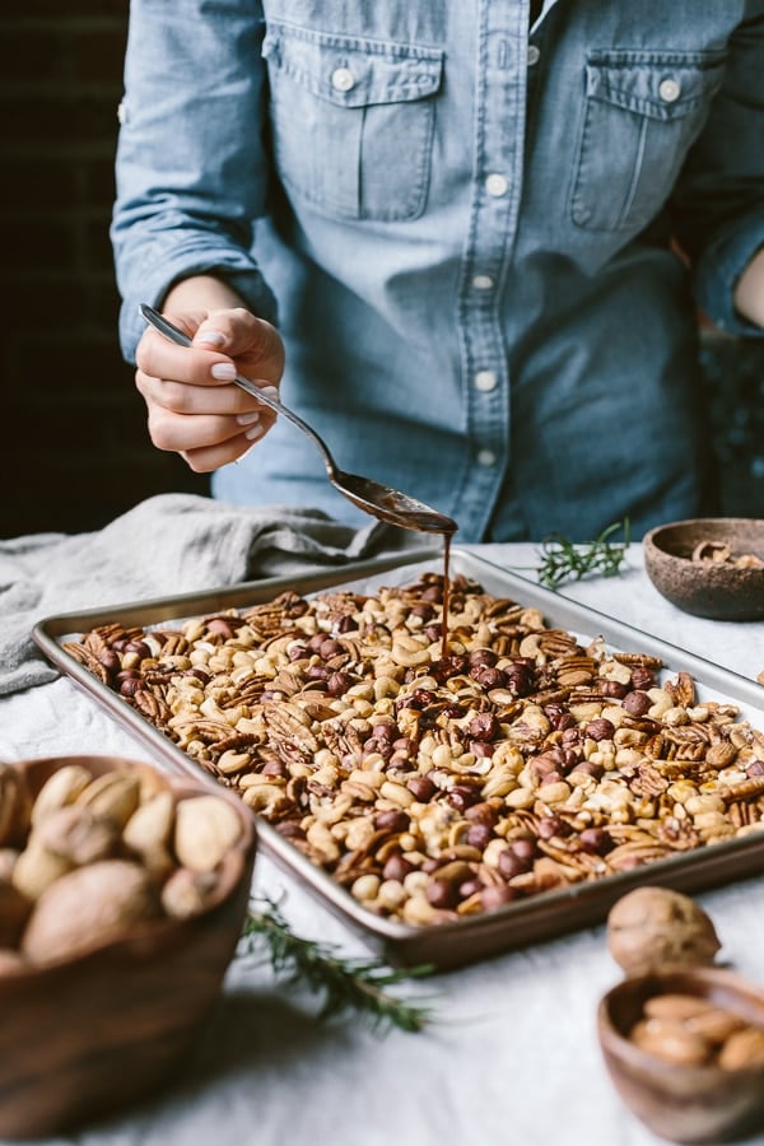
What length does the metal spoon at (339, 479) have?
19.4 centimeters
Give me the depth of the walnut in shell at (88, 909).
65.0 centimeters
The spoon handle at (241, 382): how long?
12.5 centimeters
